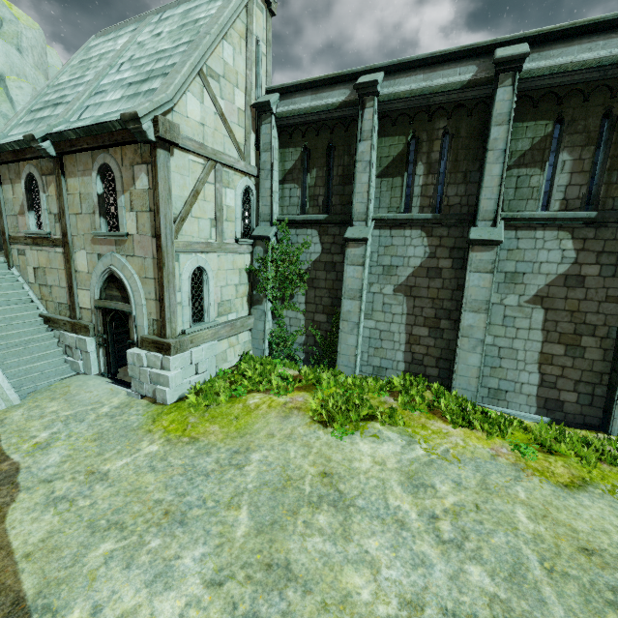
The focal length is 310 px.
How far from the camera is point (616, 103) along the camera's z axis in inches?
301

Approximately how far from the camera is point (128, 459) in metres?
6.70

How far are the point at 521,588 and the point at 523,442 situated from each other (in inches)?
147

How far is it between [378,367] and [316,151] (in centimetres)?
791

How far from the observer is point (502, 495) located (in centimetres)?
564

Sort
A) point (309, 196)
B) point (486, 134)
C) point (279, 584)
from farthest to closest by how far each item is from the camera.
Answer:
point (309, 196), point (486, 134), point (279, 584)

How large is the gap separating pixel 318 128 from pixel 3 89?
723 inches

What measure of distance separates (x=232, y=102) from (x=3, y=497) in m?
11.6

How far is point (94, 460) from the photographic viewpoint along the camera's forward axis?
663 centimetres

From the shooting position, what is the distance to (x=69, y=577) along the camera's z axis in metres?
4.33

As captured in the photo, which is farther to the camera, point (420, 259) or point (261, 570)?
point (420, 259)

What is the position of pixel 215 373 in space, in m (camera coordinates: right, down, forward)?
(-3.13, 2.16, 10.33)

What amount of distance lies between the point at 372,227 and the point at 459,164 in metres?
3.05

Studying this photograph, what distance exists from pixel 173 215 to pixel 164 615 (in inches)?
324

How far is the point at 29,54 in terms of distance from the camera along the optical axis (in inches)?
715

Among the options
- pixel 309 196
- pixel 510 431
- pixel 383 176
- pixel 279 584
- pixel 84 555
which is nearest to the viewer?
pixel 279 584

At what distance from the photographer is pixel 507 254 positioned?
8.98 metres

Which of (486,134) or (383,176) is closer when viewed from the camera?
(486,134)

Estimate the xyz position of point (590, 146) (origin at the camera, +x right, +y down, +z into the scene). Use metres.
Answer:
(7.21, -4.16, 7.94)

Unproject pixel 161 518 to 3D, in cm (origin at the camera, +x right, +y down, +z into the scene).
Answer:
(-252, 360, 530)

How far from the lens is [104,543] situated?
4839mm

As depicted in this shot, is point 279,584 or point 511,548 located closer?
point 279,584

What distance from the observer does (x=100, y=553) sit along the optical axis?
467 centimetres
